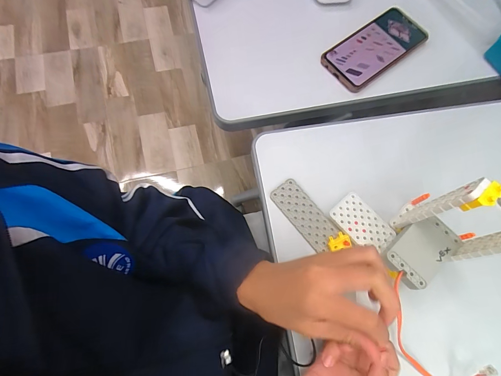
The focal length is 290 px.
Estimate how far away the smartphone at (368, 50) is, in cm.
41.9
